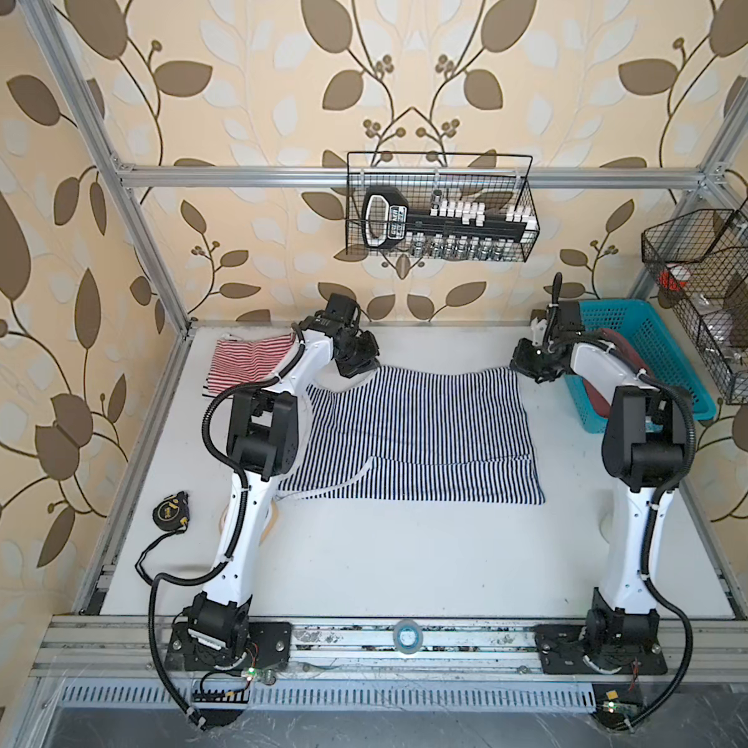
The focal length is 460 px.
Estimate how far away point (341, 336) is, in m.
0.843
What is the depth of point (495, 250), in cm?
89.3
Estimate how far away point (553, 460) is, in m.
0.978
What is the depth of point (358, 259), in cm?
111.3
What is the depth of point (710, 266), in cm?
88.9
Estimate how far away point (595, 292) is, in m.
1.188
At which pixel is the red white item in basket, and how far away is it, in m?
(680, 273), 0.885 m
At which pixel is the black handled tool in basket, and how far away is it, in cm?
(388, 222), 85.3 cm
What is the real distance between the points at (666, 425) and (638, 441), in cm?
7.1
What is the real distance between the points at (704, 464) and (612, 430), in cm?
51.9
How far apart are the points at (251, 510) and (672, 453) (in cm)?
58.1
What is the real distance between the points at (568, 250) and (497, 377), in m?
0.350
